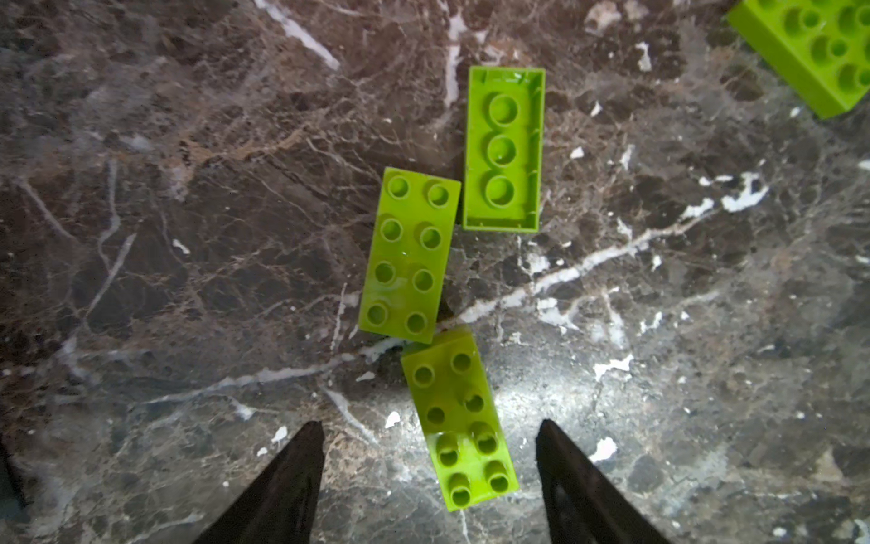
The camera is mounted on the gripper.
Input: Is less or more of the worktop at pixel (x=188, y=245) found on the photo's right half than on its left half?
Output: Less.
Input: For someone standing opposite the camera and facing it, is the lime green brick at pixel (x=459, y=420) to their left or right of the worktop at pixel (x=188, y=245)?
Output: Left.
